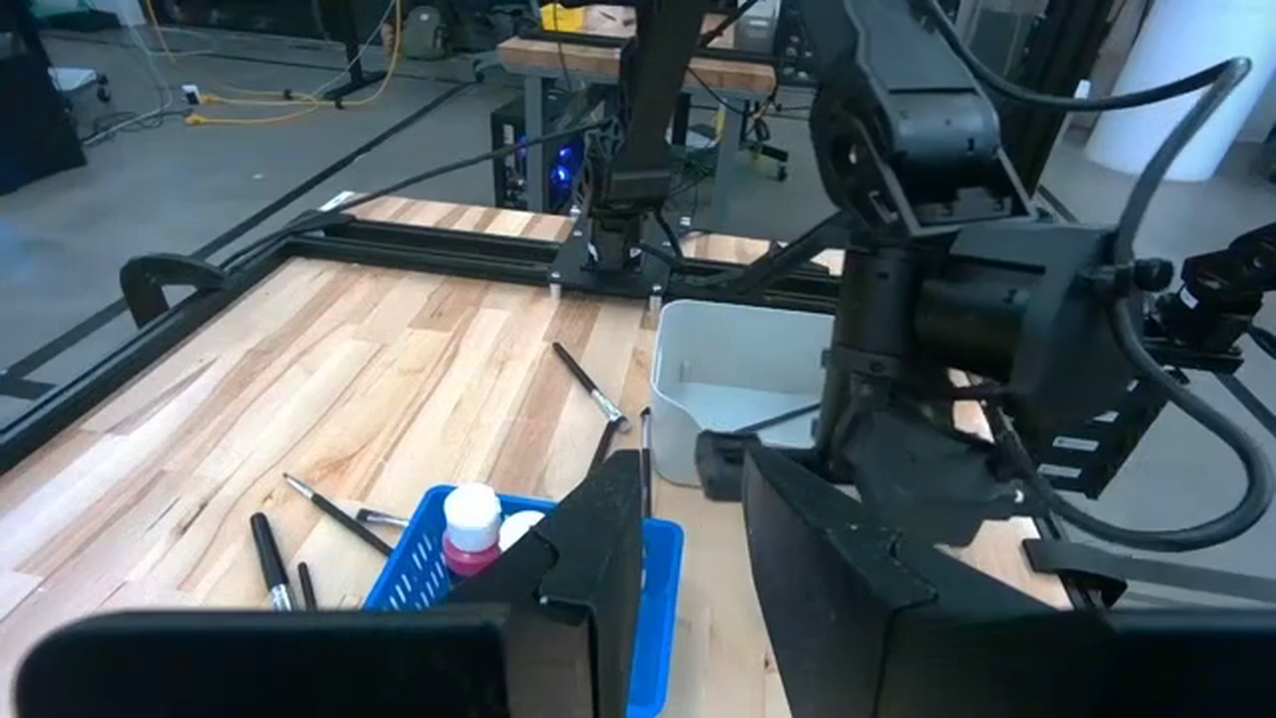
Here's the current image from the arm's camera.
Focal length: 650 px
> If the image were mistakenly rotated a full 360 degrees, which side of centre would the blue slatted basket @ <413, 585> land on, right or left?
left
> To group a napkin with the blue slatted basket @ <413, 585>, which side of the photo, right or left, should it be placed on?
left
